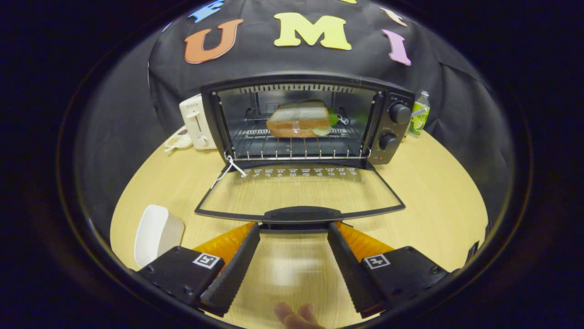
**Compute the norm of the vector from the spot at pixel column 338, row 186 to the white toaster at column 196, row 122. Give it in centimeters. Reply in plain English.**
The distance separating the spot at pixel column 338, row 186 and the white toaster at column 196, row 122 is roughly 32.7 cm.

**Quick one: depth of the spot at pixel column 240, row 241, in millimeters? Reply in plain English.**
From the viewpoint of this photo, the spot at pixel column 240, row 241 is 103 mm away.

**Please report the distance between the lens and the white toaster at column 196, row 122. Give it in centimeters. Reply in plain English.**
Along the camera's viewing axis, the white toaster at column 196, row 122 is 26.2 cm out.

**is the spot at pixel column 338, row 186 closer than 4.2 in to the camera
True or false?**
false

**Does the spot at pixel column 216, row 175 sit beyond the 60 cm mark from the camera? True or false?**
false

